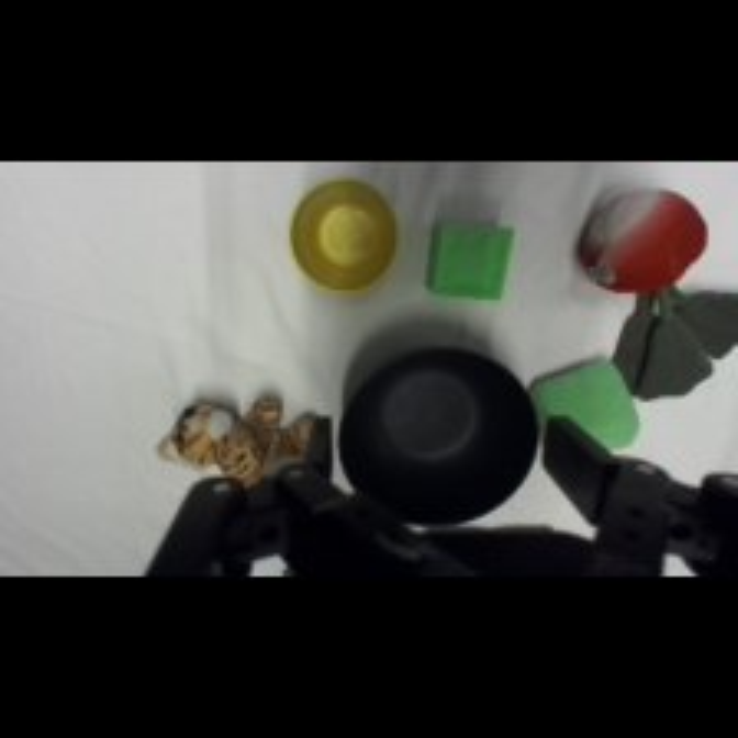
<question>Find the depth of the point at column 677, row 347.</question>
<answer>I'd estimate 14.2 inches.</answer>
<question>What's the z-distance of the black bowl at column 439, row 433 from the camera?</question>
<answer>About 16.3 inches from the camera.</answer>
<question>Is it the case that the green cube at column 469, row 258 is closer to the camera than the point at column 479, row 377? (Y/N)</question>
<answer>Y.</answer>
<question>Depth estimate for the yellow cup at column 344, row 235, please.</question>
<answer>It's about 14.1 inches away.</answer>
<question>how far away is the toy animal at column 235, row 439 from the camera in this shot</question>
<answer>14.9 inches.</answer>
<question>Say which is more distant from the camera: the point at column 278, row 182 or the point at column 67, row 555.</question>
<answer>The point at column 67, row 555 sits farther back.</answer>
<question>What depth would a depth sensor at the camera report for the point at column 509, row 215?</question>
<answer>I'd say 13.7 inches.</answer>
